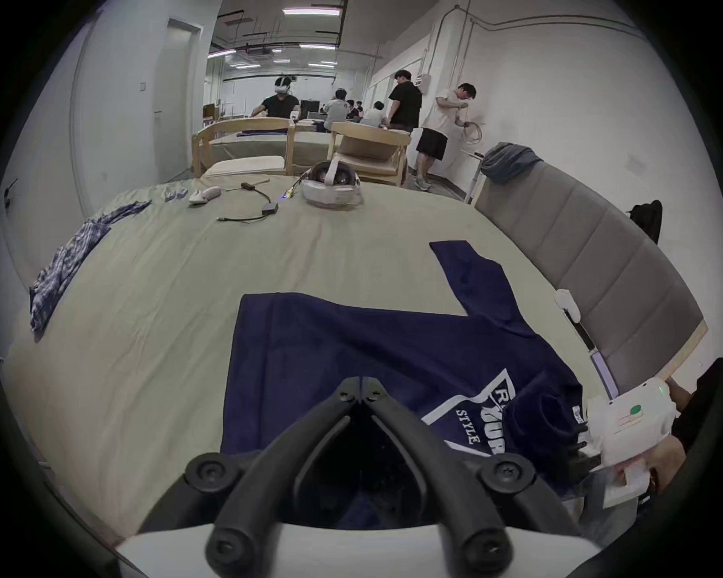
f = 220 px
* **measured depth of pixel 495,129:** 204.4 centimeters
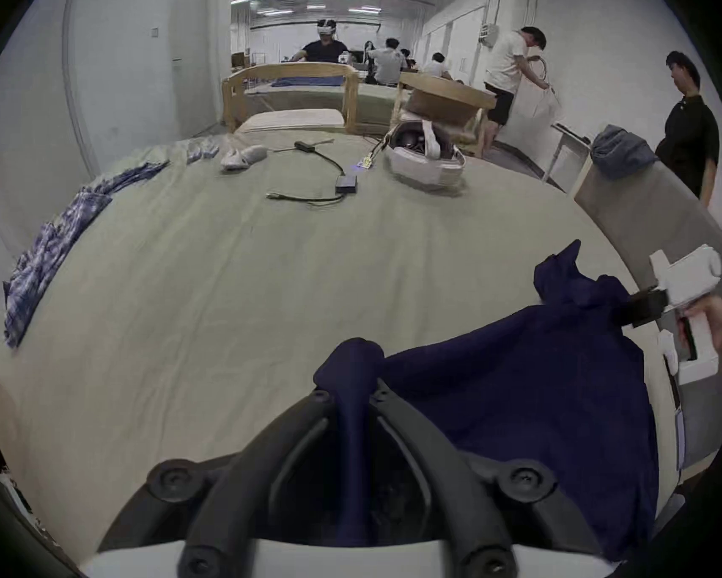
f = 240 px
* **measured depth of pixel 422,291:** 29.2 centimeters
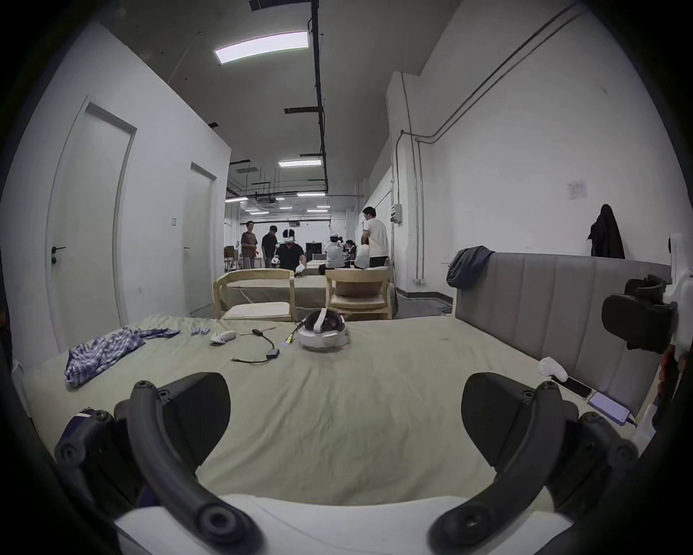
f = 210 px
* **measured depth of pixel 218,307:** 114.8 centimeters
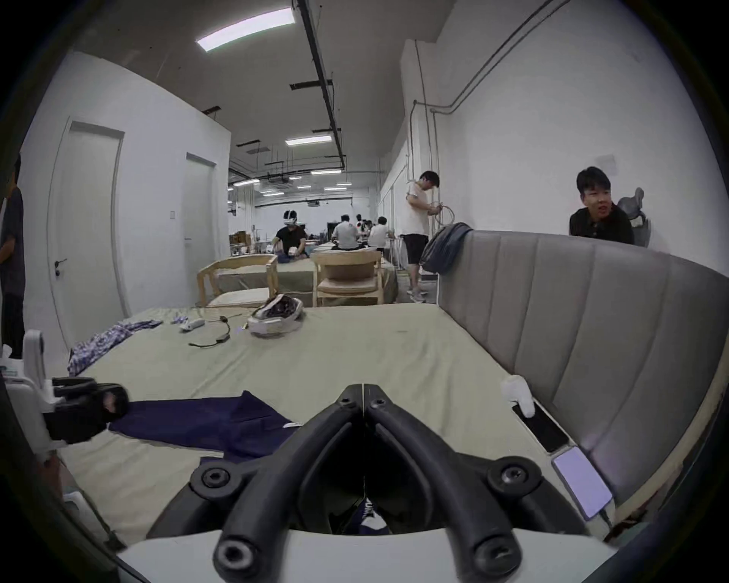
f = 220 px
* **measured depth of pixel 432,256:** 85.4 centimeters
